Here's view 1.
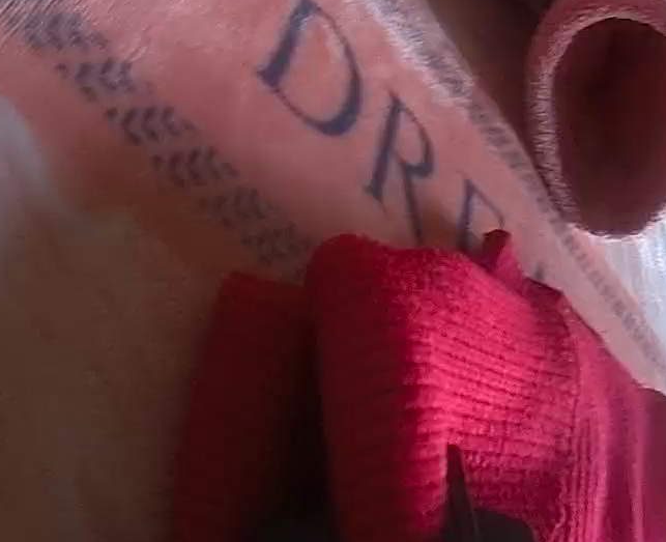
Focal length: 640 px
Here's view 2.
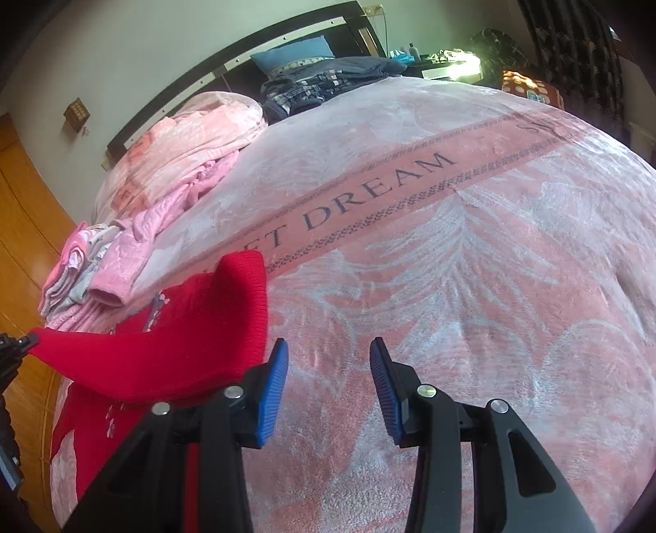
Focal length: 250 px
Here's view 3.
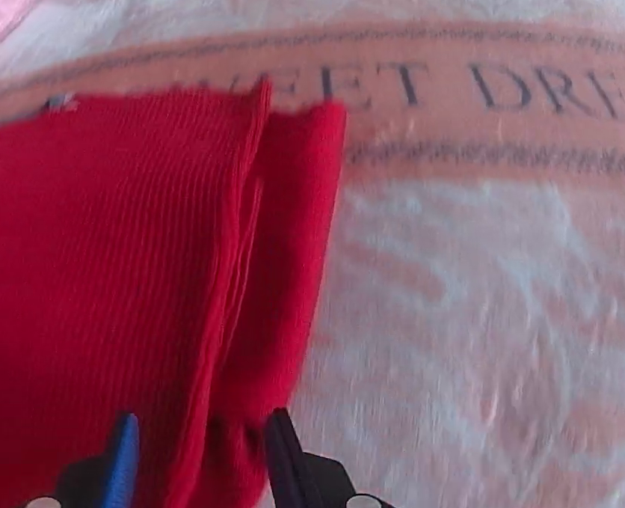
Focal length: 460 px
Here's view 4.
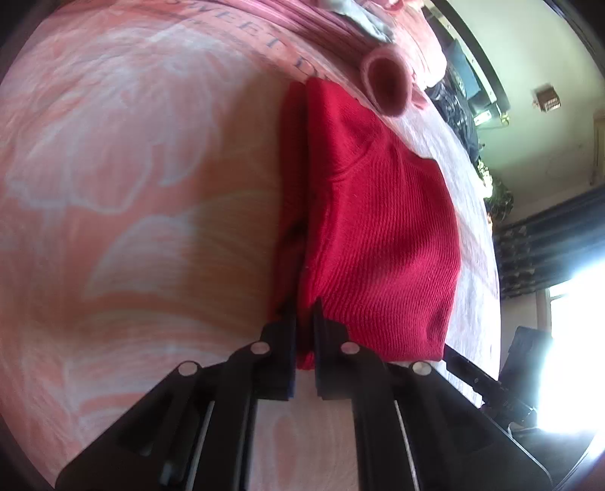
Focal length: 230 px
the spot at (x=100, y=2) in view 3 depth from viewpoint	0.36 meters.
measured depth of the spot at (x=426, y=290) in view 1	0.12 meters.
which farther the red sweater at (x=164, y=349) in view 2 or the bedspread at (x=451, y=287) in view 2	The red sweater.
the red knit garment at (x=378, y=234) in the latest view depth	0.16 meters.
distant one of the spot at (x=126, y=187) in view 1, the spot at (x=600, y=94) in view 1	The spot at (x=600, y=94) in view 1.
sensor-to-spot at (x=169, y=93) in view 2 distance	1.02 meters.
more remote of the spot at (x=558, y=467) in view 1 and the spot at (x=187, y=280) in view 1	The spot at (x=558, y=467) in view 1.
